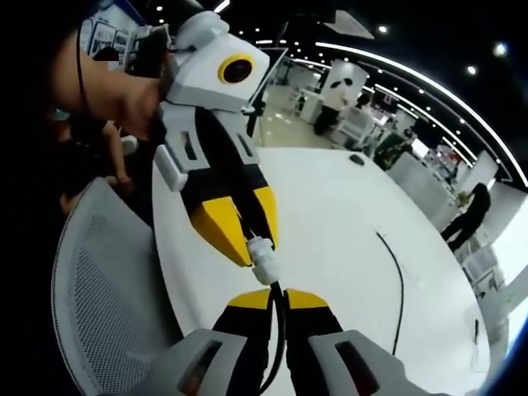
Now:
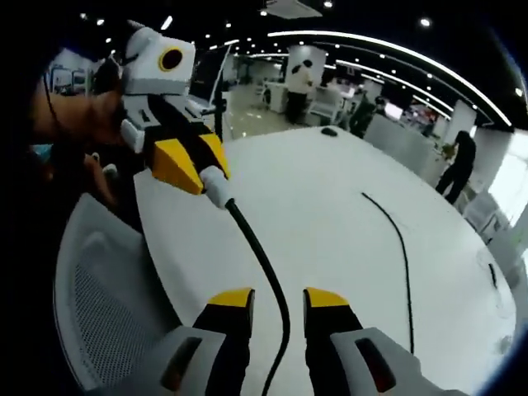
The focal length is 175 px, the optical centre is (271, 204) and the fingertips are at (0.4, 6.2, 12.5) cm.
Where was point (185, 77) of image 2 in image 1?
[246, 95]
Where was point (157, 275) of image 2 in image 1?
[161, 275]
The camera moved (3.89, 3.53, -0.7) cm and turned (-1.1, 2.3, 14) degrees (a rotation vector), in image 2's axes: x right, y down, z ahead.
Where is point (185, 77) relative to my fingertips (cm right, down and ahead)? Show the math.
In image 1: (246, 95)
Lens distortion: too large to triangulate
Estimated depth ≈ 13.4 cm
Right of the camera ≈ -9.3 cm
Down from the camera ≈ -13.7 cm
From the fingertips = (right, down, depth) - fingertips = (-9.3, -13.7, 13.4) - (0.4, 6.2, 12.5) = (-9.7, -19.9, 0.9) cm
Between the fingers? no
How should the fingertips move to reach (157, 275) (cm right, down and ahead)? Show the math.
In image 1: (161, 275)
Lens distortion: too large to triangulate
Estimated depth ≈ 25.1 cm
Right of the camera ≈ -21.0 cm
Down from the camera ≈ 13.0 cm
From the fingertips = (right, down, depth) - fingertips = (-21.0, 13.0, 25.1) - (0.4, 6.2, 12.5) = (-21.4, 6.8, 12.6) cm
Between the fingers? no
